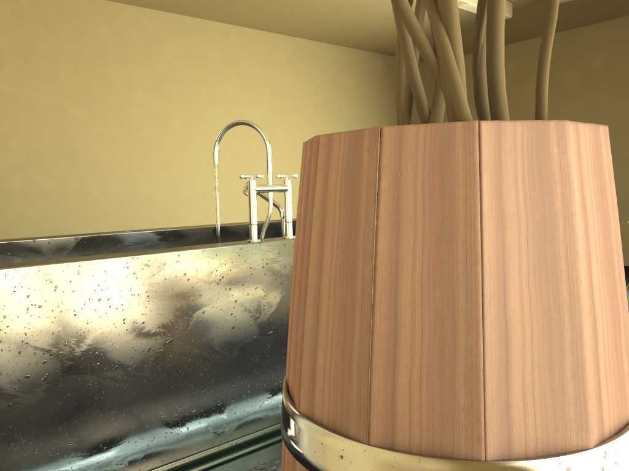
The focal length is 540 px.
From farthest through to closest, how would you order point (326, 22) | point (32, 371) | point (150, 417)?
point (326, 22) → point (150, 417) → point (32, 371)

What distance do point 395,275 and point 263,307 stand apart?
1.78 m

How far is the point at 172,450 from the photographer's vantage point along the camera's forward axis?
1.79 m

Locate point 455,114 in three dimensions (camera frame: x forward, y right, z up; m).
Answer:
(0.27, 0.07, 0.06)

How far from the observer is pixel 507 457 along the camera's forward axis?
0.83ft

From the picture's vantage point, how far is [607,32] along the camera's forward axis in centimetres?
590

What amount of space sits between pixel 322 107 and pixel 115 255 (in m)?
5.12

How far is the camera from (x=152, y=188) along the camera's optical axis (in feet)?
17.1

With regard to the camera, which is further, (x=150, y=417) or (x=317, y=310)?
(x=150, y=417)

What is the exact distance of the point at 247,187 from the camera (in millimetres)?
2206

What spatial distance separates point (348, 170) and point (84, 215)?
16.3 feet

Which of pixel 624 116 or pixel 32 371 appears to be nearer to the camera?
pixel 32 371

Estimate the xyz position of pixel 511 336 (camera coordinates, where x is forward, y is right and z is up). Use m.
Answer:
(0.25, 0.09, -0.05)

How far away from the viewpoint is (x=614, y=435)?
28 cm

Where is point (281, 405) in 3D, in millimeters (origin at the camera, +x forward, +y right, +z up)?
(2075, -128, -681)

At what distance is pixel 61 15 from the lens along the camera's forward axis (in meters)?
4.64

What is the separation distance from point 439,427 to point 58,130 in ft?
16.5

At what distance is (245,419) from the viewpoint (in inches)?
77.7

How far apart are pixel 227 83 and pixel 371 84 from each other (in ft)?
7.08

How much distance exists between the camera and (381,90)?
7158mm

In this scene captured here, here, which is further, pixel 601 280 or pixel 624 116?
pixel 624 116

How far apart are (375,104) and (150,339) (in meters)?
5.86

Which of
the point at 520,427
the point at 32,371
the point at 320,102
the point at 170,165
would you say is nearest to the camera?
the point at 520,427
